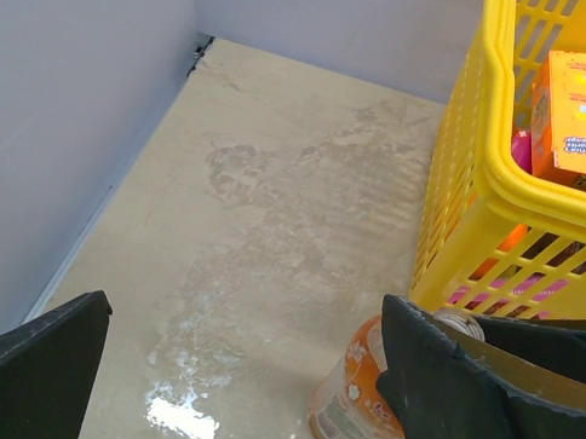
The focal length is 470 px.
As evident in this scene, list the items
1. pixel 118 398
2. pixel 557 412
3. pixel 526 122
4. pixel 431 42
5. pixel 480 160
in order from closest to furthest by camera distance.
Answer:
1. pixel 557 412
2. pixel 480 160
3. pixel 118 398
4. pixel 526 122
5. pixel 431 42

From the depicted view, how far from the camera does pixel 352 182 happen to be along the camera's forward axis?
52.3 cm

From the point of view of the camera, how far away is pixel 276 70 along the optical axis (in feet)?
1.988

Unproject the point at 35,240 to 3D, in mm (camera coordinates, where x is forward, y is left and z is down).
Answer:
(413, 233, 19)

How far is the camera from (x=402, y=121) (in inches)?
22.98

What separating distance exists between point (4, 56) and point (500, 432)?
0.367 meters

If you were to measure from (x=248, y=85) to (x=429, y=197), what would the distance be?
260mm

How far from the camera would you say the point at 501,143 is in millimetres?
240

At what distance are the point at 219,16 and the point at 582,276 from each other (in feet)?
1.686

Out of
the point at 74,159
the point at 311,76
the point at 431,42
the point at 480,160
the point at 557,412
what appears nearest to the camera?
the point at 557,412

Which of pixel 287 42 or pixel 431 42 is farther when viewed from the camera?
pixel 287 42

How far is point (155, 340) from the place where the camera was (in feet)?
1.317

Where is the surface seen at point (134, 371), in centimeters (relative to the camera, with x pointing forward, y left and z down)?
(38.5, 13.2, 12.8)

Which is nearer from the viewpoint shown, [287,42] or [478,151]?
[478,151]

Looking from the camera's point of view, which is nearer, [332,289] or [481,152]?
[481,152]

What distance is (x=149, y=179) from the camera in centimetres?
49.0

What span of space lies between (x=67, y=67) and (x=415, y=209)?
1.199 ft

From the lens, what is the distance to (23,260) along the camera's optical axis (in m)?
0.403

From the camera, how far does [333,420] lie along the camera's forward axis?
301 mm

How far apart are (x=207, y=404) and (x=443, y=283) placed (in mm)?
211

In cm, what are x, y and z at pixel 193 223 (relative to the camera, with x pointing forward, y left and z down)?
(46.9, 10.0, 0.4)

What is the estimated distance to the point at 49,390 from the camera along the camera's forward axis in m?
0.105

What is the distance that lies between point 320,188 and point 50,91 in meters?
0.275
